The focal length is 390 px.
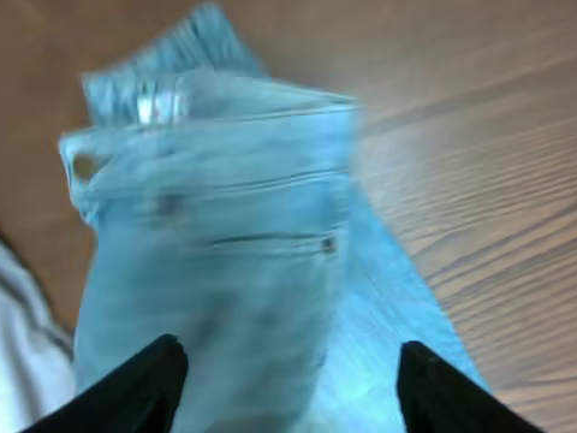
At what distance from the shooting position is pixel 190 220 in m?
0.265

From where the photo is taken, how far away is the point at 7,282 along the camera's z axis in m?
0.271

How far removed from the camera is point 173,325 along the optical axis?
10.42 inches

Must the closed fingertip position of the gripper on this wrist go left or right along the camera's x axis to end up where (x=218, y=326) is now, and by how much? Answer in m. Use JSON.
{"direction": "left", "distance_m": 0.048}

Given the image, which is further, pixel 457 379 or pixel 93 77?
pixel 93 77

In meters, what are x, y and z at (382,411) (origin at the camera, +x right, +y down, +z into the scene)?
(0.070, 0.144, 0.285)

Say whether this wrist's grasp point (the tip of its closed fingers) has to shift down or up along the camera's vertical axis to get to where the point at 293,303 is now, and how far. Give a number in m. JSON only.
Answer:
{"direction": "down", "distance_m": 0.027}

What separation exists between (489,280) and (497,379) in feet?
0.242

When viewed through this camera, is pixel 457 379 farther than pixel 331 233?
No

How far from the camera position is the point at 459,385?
69 mm

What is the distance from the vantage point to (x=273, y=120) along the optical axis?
0.261m

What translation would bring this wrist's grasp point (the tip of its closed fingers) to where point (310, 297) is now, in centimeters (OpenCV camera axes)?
(1.6, 2.3, 17.7)

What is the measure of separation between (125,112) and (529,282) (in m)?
0.311

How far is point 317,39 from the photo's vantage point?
27.3 centimetres

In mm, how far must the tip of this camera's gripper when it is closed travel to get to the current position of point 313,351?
192

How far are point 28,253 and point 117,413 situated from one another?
0.918ft

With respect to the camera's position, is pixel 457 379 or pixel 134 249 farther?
pixel 134 249

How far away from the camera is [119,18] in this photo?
0.276 metres

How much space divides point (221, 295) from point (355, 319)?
0.097 m

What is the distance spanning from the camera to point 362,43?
0.273 metres

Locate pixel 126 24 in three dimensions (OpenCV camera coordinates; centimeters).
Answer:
(-11.5, -13.6, 27.7)

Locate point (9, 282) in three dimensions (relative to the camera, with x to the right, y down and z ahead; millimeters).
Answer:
(-195, 46, 272)

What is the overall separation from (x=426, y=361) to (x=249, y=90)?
8.70 inches

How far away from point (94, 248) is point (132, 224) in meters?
0.043

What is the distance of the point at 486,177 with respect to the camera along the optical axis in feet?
0.903
